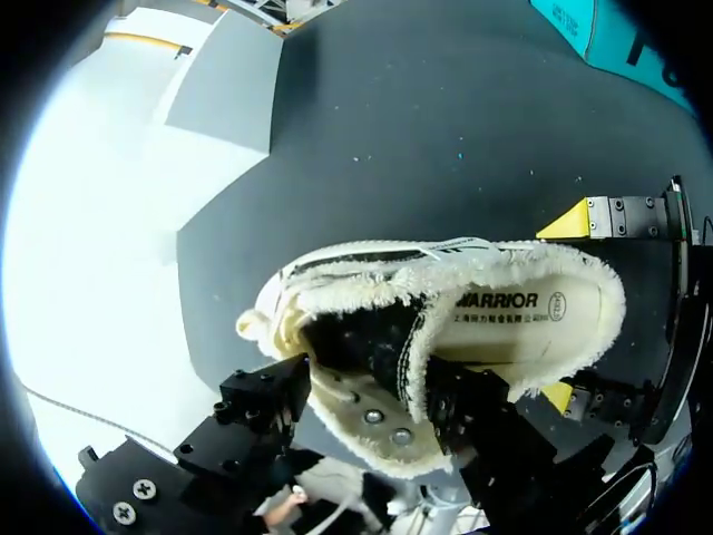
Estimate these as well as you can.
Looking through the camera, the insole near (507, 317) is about 118 millimeters away.
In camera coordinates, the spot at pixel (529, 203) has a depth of 125 millimeters.
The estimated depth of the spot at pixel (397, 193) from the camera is 173 millimeters.
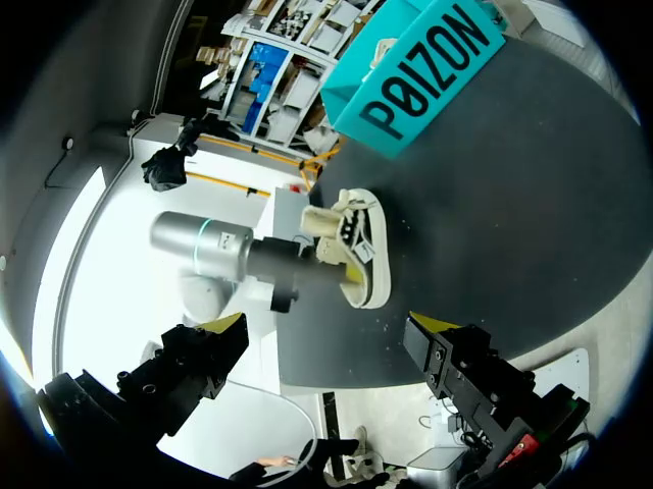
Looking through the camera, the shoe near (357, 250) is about 374 millimeters away.
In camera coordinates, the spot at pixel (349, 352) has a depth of 417 millimeters.
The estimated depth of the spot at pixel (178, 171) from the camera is 1278 millimeters.
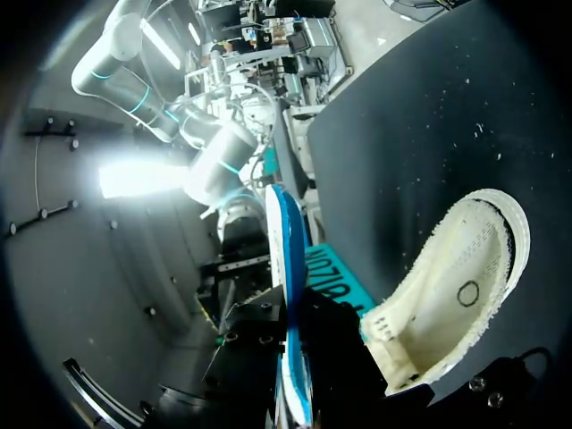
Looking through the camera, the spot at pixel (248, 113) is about 3750 millimeters away.
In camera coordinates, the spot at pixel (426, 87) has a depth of 104 millimeters.
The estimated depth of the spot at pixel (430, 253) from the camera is 105 millimeters.
